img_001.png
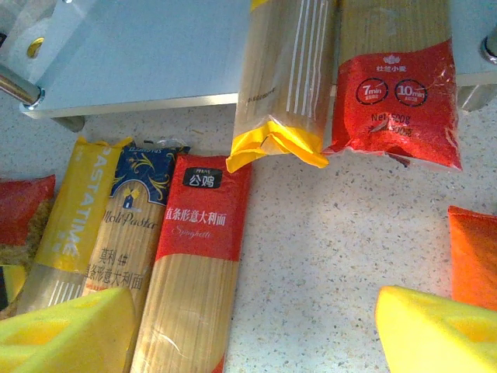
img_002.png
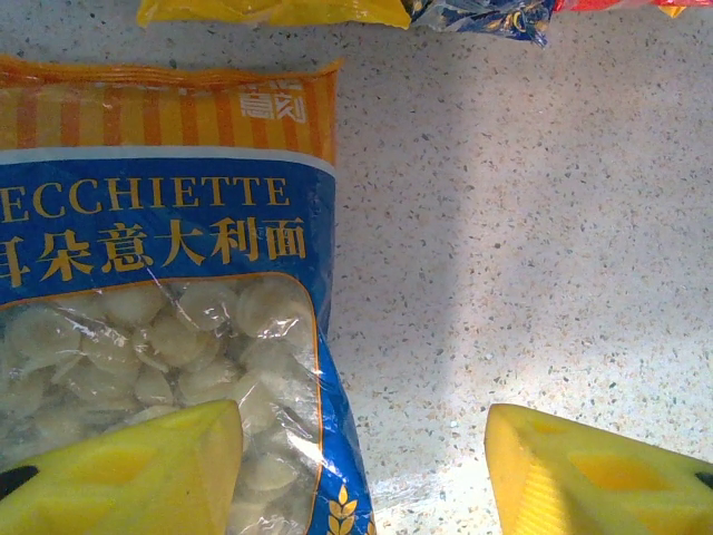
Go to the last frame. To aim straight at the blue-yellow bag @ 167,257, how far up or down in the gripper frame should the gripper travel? 0.8 centimetres up.
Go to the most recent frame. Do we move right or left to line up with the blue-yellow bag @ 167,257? Left!
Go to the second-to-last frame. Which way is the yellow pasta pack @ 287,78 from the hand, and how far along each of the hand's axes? The yellow pasta pack @ 287,78 is 2.6 centimetres to the right, 4.7 centimetres up and 16.8 centimetres forward.
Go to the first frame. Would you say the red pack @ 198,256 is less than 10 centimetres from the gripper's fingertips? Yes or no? no
